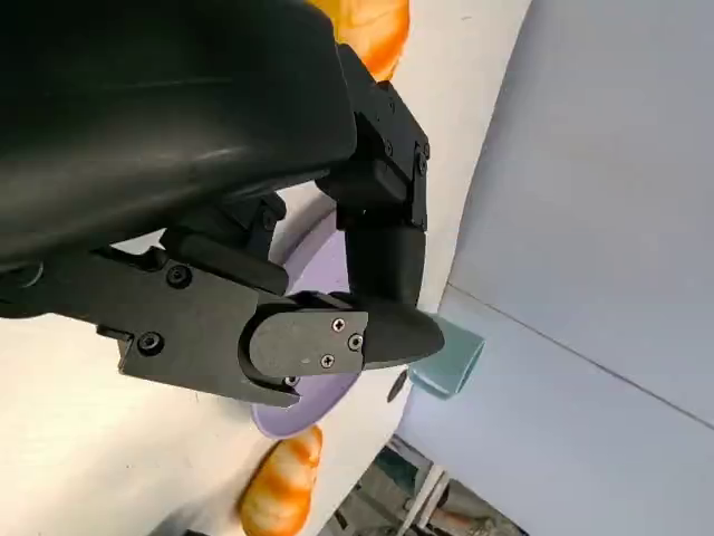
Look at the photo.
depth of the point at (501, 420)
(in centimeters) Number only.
68
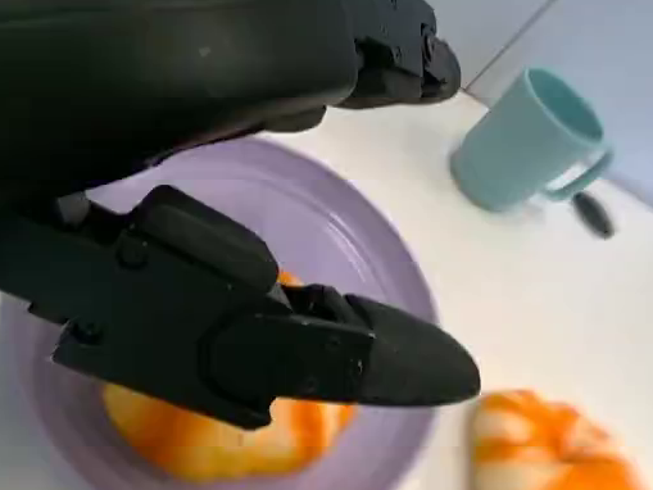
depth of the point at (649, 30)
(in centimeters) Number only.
39
